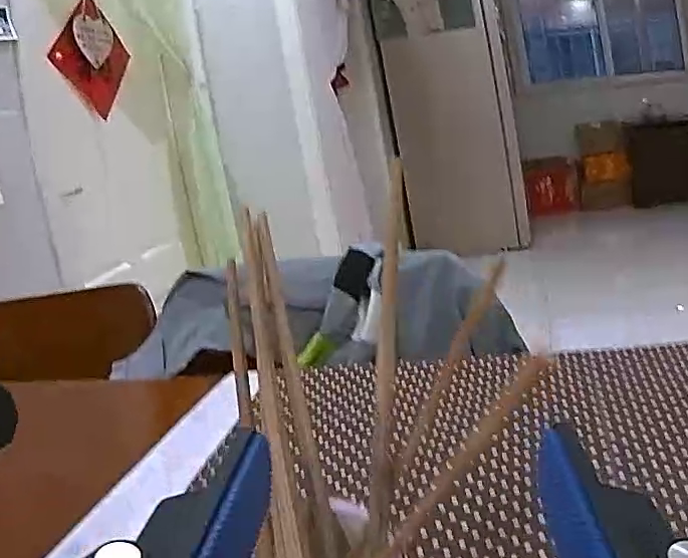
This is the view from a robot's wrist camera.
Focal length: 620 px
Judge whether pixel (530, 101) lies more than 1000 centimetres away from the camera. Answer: no
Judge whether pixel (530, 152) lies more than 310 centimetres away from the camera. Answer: yes
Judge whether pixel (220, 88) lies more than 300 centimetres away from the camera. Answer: no
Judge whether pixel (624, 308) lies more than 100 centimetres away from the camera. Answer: yes
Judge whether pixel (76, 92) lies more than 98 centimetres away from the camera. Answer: yes
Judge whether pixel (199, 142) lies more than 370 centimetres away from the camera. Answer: no
